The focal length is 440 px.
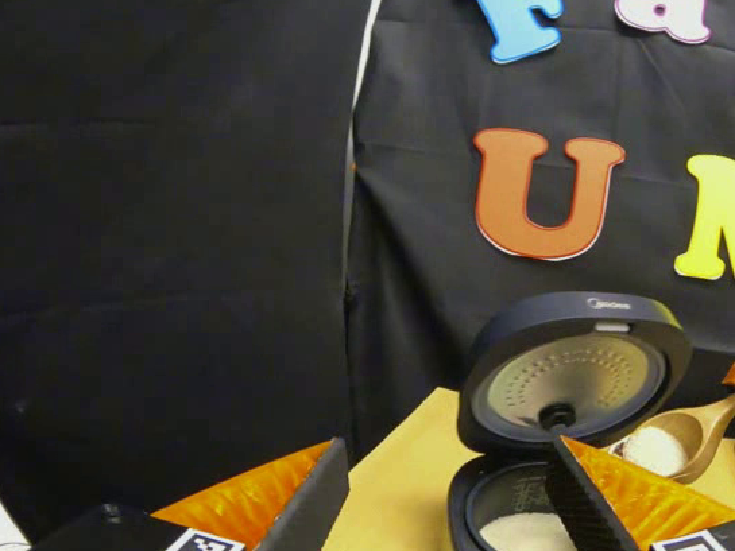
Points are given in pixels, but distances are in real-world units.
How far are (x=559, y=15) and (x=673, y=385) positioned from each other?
2.928 feet

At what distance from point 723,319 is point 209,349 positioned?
1.023 metres

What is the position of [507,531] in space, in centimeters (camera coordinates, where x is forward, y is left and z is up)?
(38.7, -13.7, -33.2)

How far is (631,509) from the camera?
8.0 cm

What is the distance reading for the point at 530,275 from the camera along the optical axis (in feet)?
2.781

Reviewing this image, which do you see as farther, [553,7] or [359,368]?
[359,368]

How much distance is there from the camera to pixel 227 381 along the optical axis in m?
0.797

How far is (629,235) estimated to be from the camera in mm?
745

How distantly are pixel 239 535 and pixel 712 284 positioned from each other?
931 mm

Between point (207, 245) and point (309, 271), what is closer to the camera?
point (207, 245)

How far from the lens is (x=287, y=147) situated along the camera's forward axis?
801 mm

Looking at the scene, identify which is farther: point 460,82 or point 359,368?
point 359,368

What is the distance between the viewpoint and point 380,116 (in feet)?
3.029

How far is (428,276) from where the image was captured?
36.54 inches

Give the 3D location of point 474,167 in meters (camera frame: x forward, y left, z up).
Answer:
(0.877, -0.222, 0.265)

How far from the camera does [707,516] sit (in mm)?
65

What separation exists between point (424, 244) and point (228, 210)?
0.422 m
